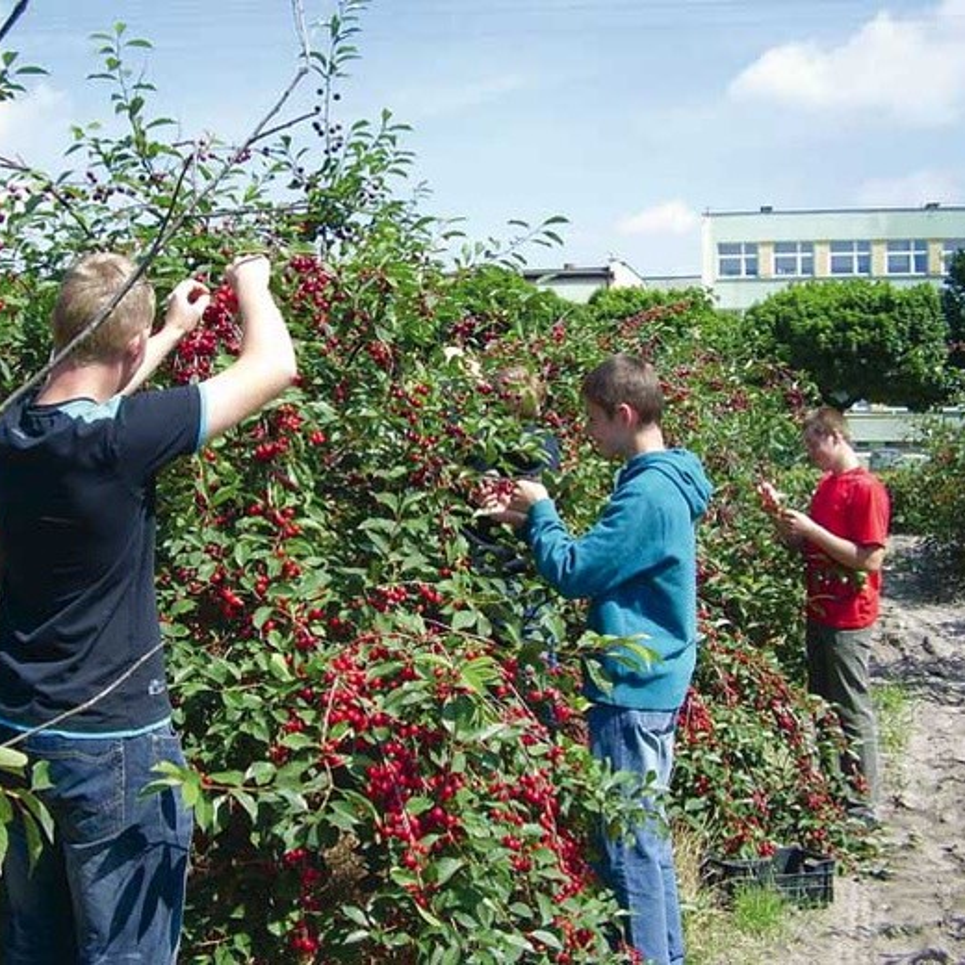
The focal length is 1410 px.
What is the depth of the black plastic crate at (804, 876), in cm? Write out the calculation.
Opposite edges: (773, 875), (835, 875)
Real span ≈ 20.3 cm
Apparent span = 835 − 773 = 62 px
Depth = focal length × real span / apparent span = 1410 × 20.3 / 62 = 461.7 cm
